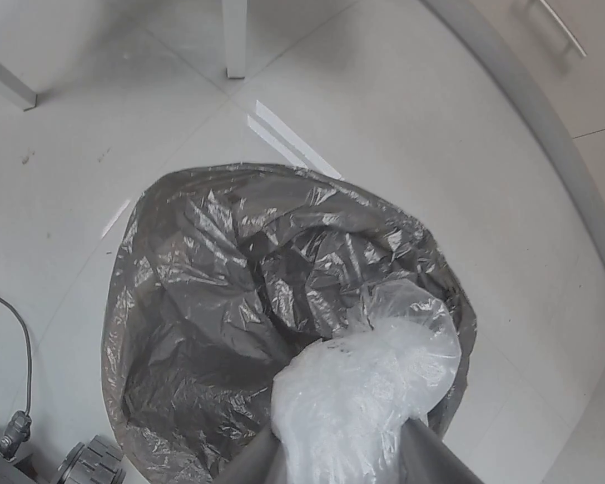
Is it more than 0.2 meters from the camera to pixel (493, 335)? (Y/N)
Y
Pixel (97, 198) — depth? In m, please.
0.360
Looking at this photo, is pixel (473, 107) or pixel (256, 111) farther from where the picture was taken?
pixel (473, 107)
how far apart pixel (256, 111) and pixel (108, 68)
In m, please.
0.247
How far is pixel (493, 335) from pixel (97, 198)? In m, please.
0.721
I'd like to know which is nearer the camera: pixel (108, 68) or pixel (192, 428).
pixel (192, 428)
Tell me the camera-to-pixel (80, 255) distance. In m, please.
0.352
